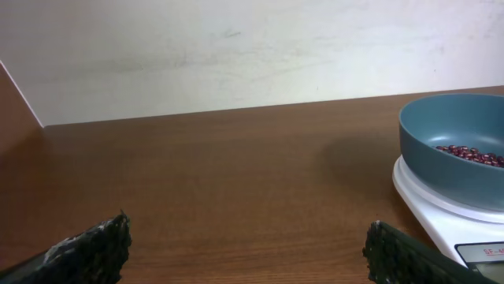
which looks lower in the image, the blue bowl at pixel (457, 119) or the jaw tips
The jaw tips
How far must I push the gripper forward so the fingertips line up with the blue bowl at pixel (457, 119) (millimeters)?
About 246 millimeters
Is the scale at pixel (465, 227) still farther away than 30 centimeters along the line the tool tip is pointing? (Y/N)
N
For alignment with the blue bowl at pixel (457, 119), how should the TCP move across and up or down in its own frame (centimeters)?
27.3 centimeters to the right; 4.9 centimeters down
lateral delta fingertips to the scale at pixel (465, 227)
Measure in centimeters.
21.3 centimeters to the right
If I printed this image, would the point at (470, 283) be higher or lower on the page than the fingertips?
Lower
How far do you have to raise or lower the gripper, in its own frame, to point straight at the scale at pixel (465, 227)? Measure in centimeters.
11.5 centimeters down
